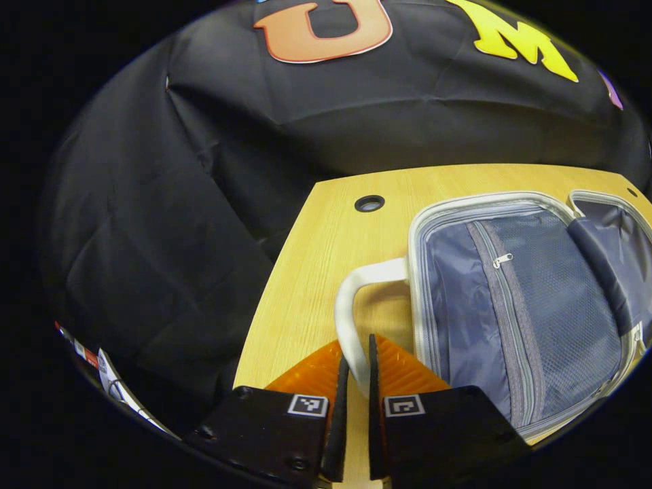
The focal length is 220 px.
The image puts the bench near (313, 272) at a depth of 25.3 centimeters.
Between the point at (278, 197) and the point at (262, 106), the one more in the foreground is the point at (262, 106).
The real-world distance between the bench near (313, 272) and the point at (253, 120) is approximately 37.9 centimeters.
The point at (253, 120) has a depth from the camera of 36.7 centimeters.
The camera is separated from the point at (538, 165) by 28.0 centimeters.
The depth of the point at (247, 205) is 51.1 centimeters.
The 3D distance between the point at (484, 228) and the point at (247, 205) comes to 50.1 centimeters.
